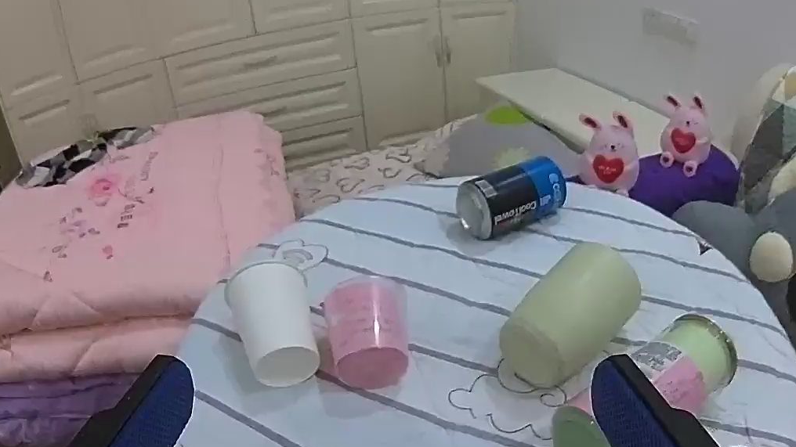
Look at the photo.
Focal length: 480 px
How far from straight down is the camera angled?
58 degrees.
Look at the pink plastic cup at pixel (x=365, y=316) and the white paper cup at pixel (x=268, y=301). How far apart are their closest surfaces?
1.0 centimeters.
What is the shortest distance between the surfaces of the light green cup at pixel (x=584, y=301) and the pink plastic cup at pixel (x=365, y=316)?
6.7 centimeters.
